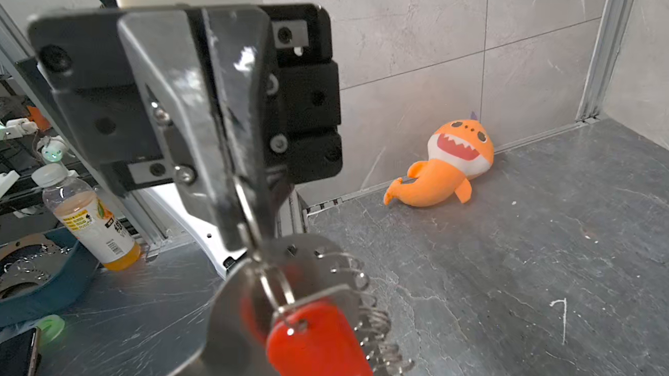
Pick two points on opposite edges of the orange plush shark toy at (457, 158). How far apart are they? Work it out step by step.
Real size ≈ 18.8 cm
Edges: (418, 207), (483, 127)
Size in pixels = √((483 − 418)² + (207 − 127)²) = 103 px
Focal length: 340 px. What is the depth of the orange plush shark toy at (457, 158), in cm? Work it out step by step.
Distance = focal length × real size ÷ size in pixels = 340 × 18.8 ÷ 103 = 62.1 cm
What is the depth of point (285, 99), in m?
0.152
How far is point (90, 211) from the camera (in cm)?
58.4
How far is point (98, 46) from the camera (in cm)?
11.0
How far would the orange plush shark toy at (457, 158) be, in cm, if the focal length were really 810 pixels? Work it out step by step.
Distance = focal length × real size ÷ size in pixels = 810 × 18.8 ÷ 103 = 147.8 cm
